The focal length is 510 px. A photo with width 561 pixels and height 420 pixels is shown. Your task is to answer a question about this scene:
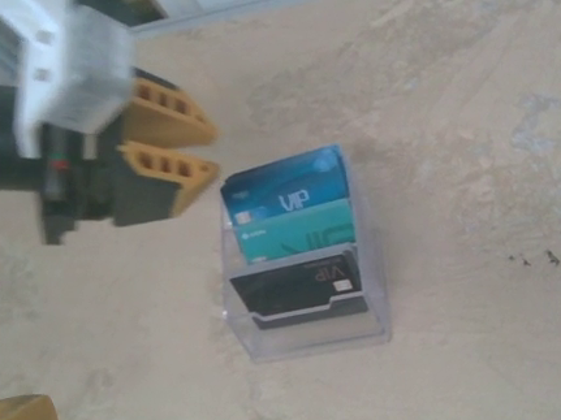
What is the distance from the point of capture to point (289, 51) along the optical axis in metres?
0.565

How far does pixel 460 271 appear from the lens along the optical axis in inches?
13.51

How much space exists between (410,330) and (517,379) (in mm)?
73

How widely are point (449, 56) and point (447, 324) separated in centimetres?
25.2

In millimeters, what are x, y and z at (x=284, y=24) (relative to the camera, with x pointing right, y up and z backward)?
(5, 213, -598)

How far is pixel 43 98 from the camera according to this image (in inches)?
9.13

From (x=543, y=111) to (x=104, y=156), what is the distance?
0.315 m

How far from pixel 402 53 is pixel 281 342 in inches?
11.51

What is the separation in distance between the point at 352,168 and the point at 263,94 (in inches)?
6.30

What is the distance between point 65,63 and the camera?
0.217 metres

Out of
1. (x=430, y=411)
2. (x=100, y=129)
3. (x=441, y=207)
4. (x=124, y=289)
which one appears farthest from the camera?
(x=124, y=289)

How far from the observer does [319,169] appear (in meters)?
0.359

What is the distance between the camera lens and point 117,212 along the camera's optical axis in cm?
29.8

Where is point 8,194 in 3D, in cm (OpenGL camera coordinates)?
(-34.3, 1.9, -66.6)

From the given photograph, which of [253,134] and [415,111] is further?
[253,134]

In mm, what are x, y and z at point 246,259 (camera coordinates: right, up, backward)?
(-24, -36, -374)

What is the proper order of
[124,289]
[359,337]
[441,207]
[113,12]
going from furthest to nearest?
[124,289]
[441,207]
[359,337]
[113,12]

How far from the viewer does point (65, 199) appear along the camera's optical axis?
0.893ft

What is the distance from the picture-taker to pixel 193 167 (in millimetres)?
303

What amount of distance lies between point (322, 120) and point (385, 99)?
6.2cm

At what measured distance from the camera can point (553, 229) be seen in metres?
0.330

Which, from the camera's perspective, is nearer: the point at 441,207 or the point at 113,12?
the point at 113,12

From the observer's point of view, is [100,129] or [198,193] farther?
[198,193]
